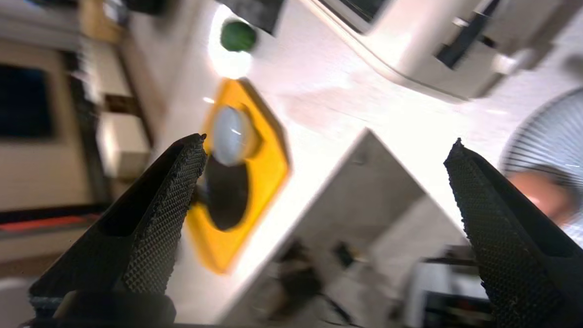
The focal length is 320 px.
Q1. please estimate depth for the spot at 143,82
A1. 3.77 metres

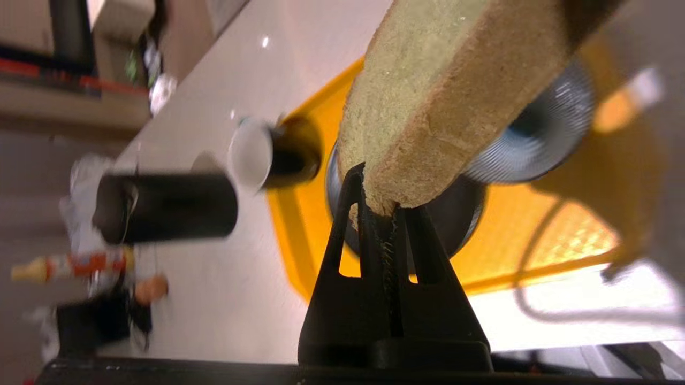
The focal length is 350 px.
Q2. please estimate depth for the spot at 495,169
A2. 0.29 metres

